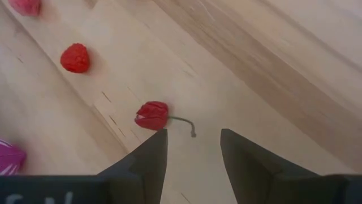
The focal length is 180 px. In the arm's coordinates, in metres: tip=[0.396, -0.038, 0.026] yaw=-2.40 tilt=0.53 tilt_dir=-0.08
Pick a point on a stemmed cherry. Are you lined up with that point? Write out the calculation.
Stemmed cherry: at (153, 115)
Where the gripper would land: (211, 127)
Gap right in the picture ≈ -0.041 m
Gap up in the picture ≈ 0.010 m
Picture right, in the arm's axes = (cos(yaw), sin(yaw)) = (cos(-2.40), sin(-2.40)) = (-0.737, -0.675)
Picture up, in the arm's axes = (-sin(yaw), cos(yaw)) = (0.675, -0.737)
Move = gap right × picture right + gap up × picture up = -0.041 × (-0.737, -0.675) + 0.010 × (0.675, -0.737) = (0.037, 0.020) m
Target = tip + move = (0.396, -0.038) + (0.037, 0.020) = (0.433, -0.018) m
Distance to move = √(0.037² + 0.020²) = 0.042 m
Lined up (within 0.02 m)? 0.042 ≥ 0.02, so no
